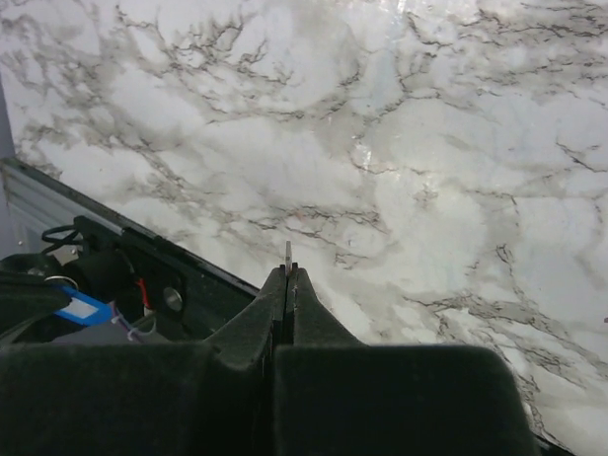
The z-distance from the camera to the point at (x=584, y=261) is nine inches.
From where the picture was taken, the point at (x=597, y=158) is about eight inches away.
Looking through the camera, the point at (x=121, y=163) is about seventeen inches away.
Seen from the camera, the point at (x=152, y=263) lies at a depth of eighteen inches.
